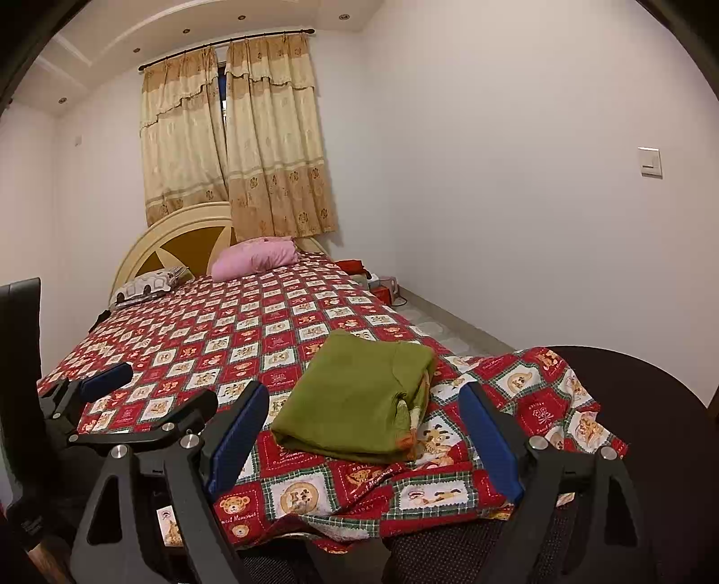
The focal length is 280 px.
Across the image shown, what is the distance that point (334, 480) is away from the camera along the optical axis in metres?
0.30

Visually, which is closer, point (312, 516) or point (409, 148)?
point (312, 516)

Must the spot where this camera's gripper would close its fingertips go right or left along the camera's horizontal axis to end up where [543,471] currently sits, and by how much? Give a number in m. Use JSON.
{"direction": "right", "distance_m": 0.051}

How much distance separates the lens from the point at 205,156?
162.1 centimetres

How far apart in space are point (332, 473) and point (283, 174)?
202.7 cm

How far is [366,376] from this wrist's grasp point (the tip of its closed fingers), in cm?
29.3

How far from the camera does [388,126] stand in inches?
69.38

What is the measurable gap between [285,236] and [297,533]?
6.420 feet

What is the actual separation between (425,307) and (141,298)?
2072mm

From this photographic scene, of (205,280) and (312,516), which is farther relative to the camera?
(205,280)

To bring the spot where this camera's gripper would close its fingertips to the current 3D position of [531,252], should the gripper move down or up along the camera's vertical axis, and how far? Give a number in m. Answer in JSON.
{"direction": "up", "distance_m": 0.293}

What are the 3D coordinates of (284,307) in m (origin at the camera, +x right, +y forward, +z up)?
(-0.263, 0.926, 0.006)

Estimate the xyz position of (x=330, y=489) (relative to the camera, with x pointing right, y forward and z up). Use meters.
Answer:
(-0.038, 0.289, -0.222)

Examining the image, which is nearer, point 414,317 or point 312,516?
point 312,516

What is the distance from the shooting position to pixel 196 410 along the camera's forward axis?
0.13m

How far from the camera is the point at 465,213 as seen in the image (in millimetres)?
1394

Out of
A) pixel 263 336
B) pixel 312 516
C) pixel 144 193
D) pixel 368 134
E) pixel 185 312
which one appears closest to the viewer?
pixel 312 516

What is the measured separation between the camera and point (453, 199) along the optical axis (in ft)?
4.74

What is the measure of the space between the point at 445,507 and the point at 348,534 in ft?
0.34

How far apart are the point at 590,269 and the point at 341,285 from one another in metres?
1.03

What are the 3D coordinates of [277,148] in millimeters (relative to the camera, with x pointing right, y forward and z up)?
(-634, 1755, 1215)

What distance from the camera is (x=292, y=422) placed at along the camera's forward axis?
13.48 inches

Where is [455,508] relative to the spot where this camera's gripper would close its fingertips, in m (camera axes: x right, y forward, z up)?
(0.092, 0.081, -0.160)

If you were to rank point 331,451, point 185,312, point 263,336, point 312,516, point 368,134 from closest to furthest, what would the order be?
1. point 312,516
2. point 331,451
3. point 263,336
4. point 185,312
5. point 368,134

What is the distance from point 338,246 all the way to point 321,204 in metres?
0.38

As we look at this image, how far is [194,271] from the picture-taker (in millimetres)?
1827

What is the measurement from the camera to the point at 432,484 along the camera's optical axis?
10.38 inches
